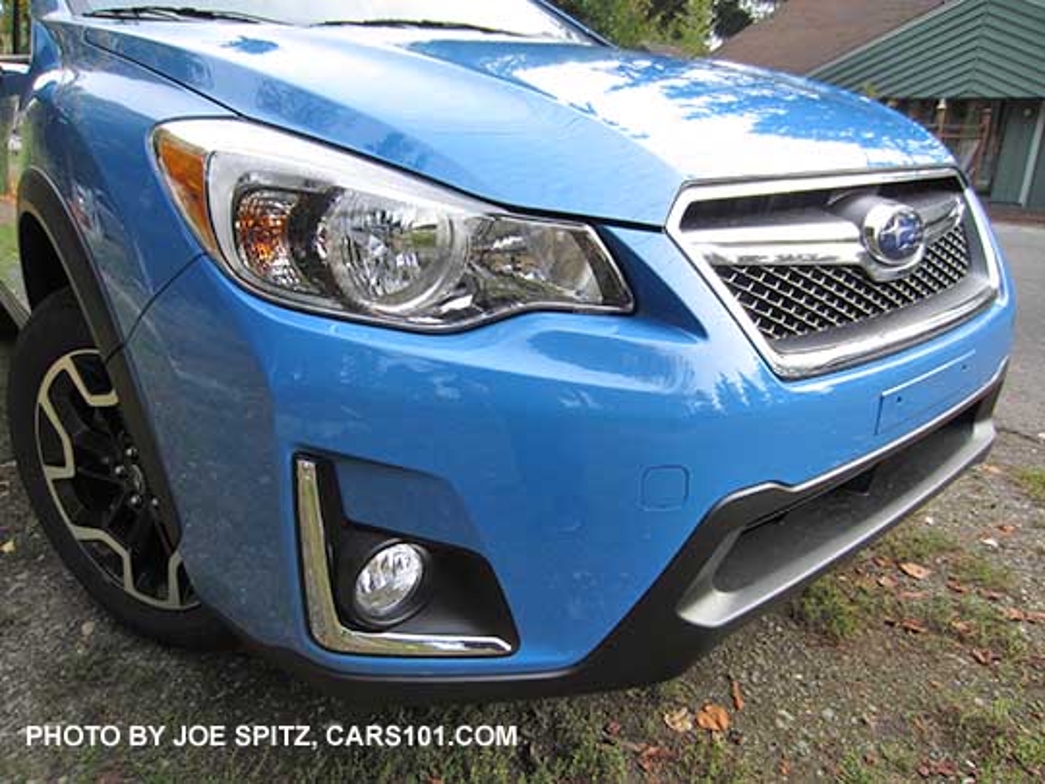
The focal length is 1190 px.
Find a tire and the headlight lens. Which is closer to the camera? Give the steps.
Tire: pixel (97, 482), depth ≈ 204.2 cm
Headlight lens: pixel (372, 233), depth ≈ 146.7 cm
Comparison: 146.7 < 204.2
Closer to the camera: headlight lens
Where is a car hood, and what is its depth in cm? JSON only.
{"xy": [527, 111], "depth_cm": 160.2}
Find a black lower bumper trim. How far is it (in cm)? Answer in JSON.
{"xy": [724, 572], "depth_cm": 164.3}
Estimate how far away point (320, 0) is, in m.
2.27
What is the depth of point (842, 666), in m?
2.08
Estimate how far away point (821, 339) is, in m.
1.63
